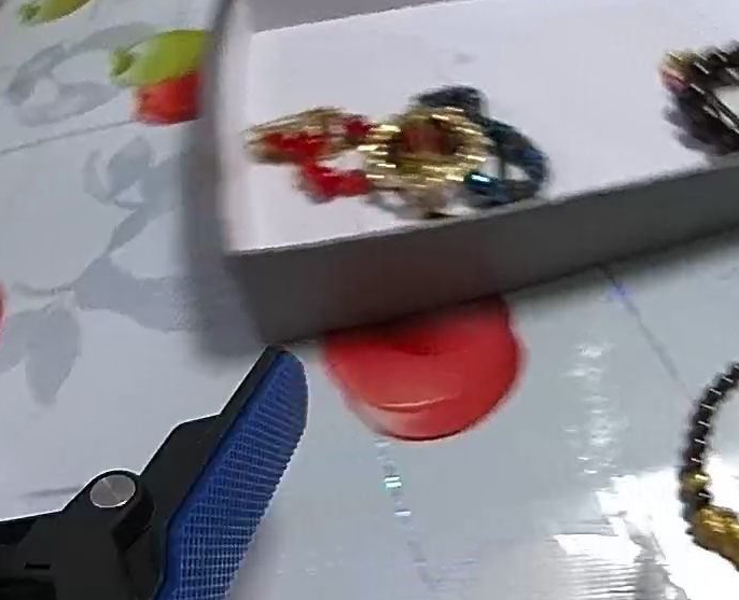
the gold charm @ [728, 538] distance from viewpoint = 13 cm
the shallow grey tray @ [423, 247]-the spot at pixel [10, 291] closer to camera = the shallow grey tray @ [423, 247]
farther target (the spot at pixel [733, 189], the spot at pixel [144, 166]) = the spot at pixel [144, 166]
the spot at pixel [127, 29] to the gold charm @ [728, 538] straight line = 35 cm
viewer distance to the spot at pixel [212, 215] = 23 cm
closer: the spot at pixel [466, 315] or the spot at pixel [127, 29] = the spot at pixel [466, 315]
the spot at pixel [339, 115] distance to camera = 24 cm
